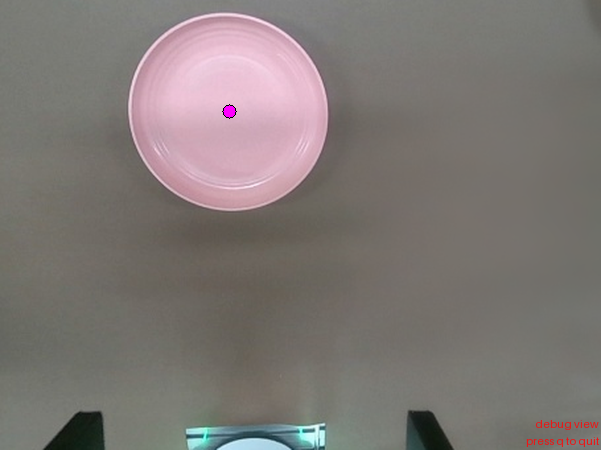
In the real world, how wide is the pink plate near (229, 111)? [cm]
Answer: 19.9 cm
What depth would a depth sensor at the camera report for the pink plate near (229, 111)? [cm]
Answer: 53.2 cm
